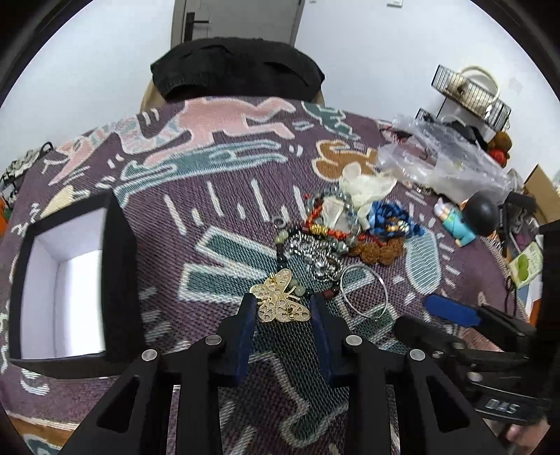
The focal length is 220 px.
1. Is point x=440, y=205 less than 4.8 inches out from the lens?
no
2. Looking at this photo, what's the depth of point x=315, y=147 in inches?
11.9
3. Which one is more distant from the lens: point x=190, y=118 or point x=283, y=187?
point x=190, y=118
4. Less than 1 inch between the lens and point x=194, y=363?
no
